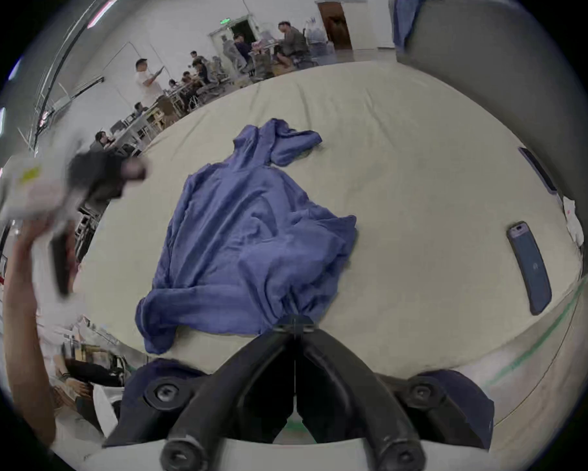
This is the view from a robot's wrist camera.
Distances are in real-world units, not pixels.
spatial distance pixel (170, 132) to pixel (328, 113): 113.8cm
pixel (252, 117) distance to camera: 55.4cm
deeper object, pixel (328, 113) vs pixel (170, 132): Pixel (170, 132)
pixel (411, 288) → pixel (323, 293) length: 10.9cm
